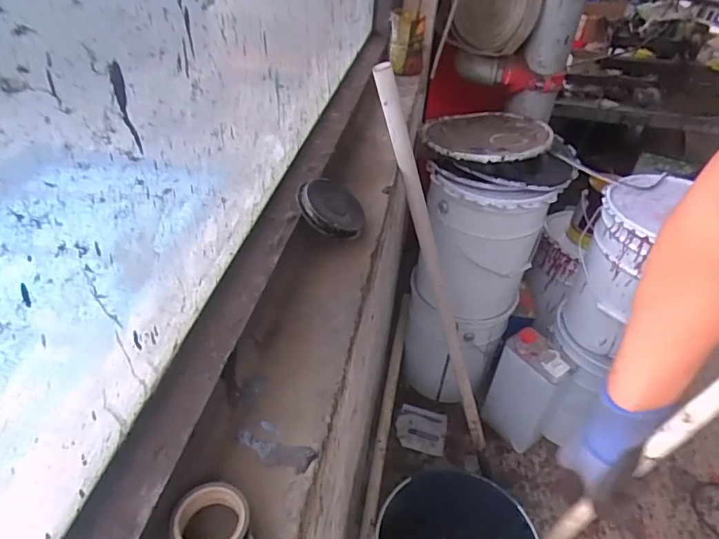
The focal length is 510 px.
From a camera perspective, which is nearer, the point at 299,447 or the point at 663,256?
the point at 299,447

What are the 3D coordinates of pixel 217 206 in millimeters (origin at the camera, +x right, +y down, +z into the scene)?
(-120, -53, 434)

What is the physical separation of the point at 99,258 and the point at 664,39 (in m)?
2.36

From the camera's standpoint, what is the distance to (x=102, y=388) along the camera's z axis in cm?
31.1

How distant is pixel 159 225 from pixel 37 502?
172 mm

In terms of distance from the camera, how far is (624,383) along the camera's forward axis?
0.50 meters

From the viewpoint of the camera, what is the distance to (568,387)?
1310 millimetres

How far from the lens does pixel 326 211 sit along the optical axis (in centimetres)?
56.8

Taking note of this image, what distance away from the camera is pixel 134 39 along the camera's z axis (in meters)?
0.28

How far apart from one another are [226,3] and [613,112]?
6.442ft

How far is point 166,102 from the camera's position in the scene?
0.33 metres

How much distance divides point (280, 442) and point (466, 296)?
916mm

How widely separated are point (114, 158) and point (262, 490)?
0.804 feet

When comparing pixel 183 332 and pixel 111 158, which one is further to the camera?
pixel 183 332

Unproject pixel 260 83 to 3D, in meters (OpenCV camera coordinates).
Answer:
(-0.093, -0.175, 0.481)

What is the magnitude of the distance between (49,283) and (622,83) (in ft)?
7.56

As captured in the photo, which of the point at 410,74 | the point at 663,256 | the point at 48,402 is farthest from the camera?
the point at 410,74

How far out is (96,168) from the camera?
270 millimetres

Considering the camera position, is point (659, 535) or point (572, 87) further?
point (572, 87)

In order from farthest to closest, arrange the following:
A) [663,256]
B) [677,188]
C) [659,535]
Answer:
[659,535]
[677,188]
[663,256]

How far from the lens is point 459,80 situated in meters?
1.25

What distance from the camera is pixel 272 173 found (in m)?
0.56

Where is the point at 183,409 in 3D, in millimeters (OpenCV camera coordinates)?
(-127, 101, 370)
